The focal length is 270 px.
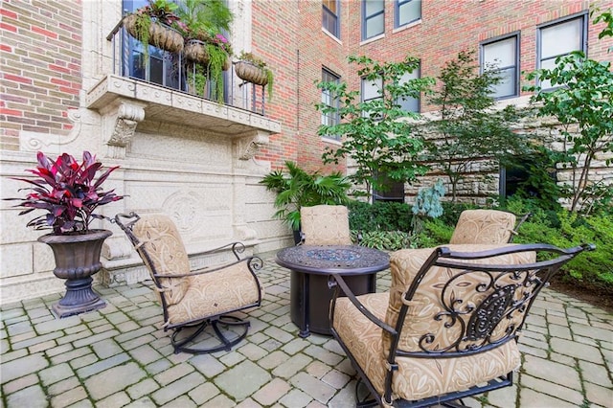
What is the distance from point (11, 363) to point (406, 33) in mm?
10033

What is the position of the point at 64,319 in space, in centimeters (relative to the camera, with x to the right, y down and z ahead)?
(-233, 111, 263)

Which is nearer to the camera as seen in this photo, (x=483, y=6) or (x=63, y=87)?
(x=63, y=87)

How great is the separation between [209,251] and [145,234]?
2297mm

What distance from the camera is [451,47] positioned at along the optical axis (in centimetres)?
727

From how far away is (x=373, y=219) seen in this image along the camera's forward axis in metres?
6.34

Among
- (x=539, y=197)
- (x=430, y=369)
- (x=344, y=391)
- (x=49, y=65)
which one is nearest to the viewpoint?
(x=430, y=369)

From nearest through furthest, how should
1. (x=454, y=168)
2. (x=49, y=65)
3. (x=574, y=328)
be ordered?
(x=574, y=328), (x=49, y=65), (x=454, y=168)

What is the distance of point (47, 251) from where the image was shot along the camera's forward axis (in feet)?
10.6

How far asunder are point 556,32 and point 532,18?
2.00 feet

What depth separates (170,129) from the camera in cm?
424

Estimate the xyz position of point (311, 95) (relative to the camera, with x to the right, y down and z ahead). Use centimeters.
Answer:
(15, -300, 753)

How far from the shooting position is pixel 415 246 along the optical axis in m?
5.25

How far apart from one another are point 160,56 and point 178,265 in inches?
136

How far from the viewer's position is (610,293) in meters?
3.35

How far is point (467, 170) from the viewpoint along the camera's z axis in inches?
272

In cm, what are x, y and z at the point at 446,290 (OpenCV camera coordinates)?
(54, 34, 106)

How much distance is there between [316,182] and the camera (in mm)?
5484

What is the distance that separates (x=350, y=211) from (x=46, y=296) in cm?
516

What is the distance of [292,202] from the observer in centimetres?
577

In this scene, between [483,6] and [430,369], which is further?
[483,6]

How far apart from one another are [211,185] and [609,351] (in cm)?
505

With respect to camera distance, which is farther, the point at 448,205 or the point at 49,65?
the point at 448,205
